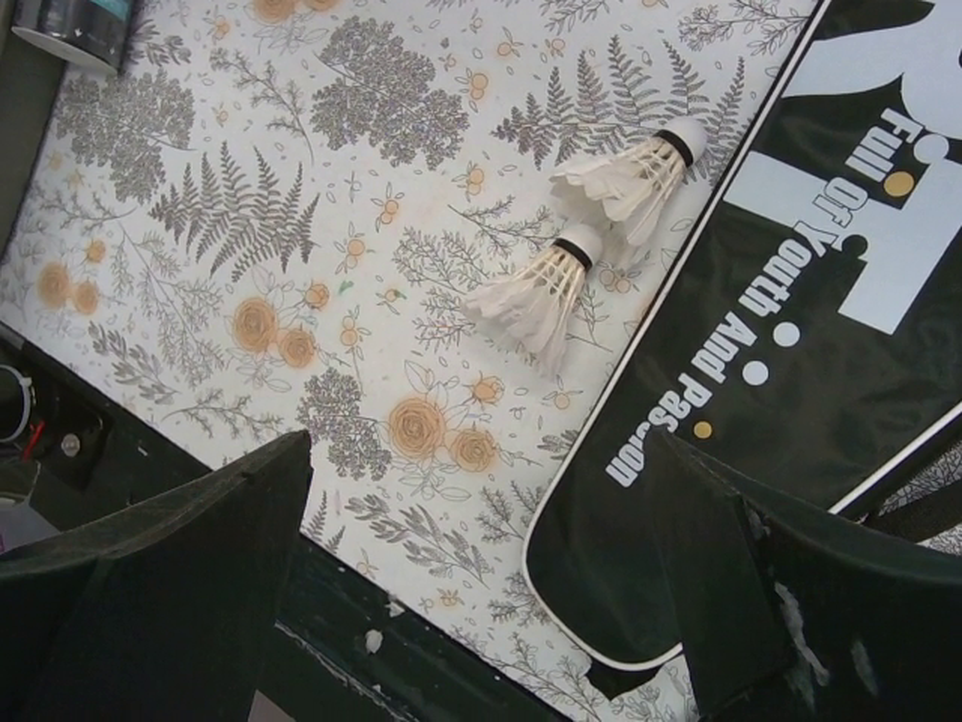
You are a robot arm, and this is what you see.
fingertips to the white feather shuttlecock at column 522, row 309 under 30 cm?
yes
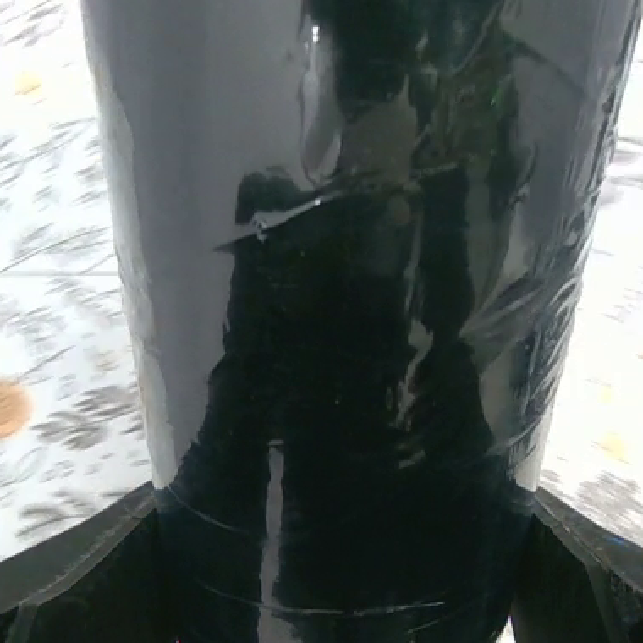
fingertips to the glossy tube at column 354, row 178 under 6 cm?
no
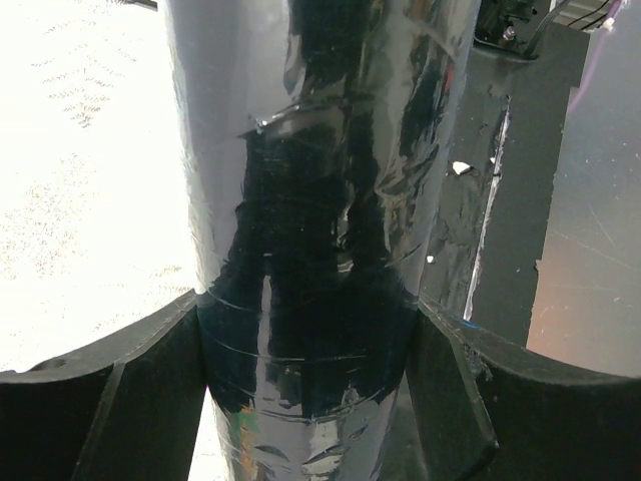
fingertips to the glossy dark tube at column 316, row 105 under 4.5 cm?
no
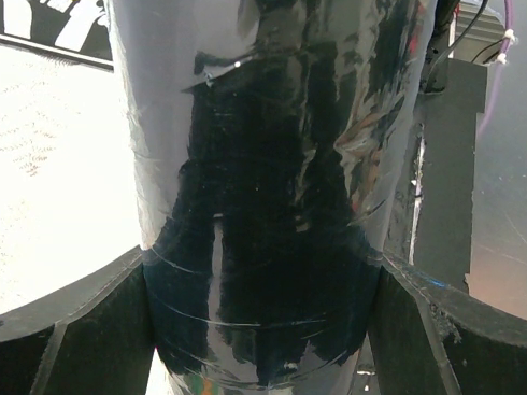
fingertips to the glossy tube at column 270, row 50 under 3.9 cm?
no
